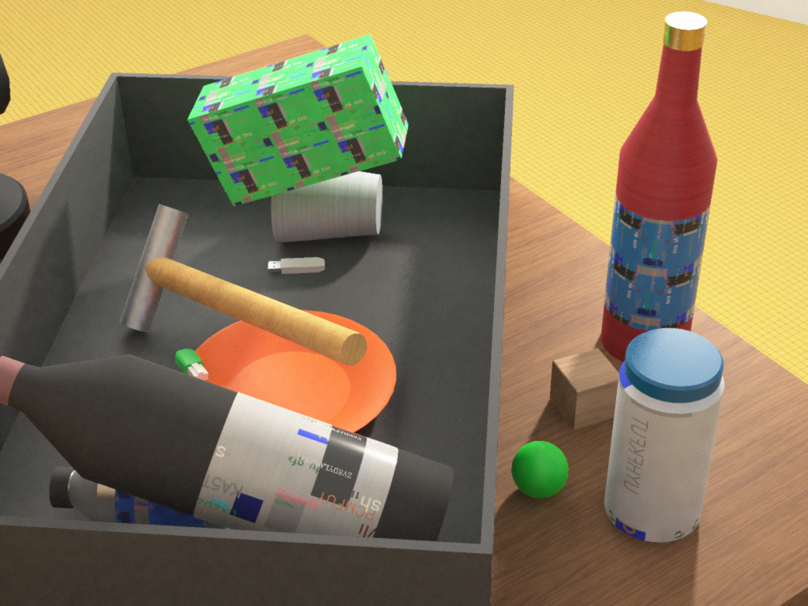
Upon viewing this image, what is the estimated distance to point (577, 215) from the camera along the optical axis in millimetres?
2663

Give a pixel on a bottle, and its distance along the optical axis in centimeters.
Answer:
(225, 452), 82.8 centimeters

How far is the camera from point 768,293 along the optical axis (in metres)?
2.445

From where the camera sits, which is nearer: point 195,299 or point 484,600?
point 484,600

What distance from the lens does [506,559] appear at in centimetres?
92.9

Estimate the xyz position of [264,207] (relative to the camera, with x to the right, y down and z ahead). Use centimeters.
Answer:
(-14.0, -9.6, 129.6)

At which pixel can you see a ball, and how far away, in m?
[540,469], 0.949 m

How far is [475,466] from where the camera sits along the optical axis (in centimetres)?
100.0

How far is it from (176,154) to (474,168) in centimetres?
30.7

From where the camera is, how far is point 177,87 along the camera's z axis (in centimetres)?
127.7

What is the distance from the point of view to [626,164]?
1.001 meters

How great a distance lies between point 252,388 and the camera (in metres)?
1.070

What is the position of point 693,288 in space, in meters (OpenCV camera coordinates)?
(0.239, -0.012, 1.061)

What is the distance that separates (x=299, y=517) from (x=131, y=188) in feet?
1.958

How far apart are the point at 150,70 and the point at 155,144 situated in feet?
6.459

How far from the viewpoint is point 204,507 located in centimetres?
83.9

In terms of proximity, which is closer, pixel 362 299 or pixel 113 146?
pixel 362 299

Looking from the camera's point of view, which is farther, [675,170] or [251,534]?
[675,170]

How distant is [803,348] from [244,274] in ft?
4.631
